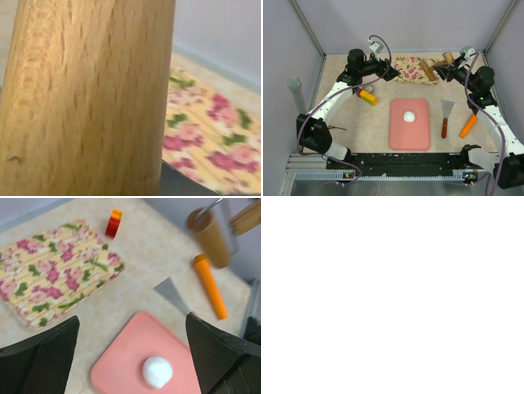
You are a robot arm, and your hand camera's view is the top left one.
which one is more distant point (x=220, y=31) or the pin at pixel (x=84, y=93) point (x=220, y=31)
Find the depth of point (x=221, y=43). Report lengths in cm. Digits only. 65.6
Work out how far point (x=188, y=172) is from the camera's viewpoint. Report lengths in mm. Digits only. 523
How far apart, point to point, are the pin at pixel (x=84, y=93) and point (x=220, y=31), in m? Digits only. 0.615
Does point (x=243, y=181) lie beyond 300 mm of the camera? yes
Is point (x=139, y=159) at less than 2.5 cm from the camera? no
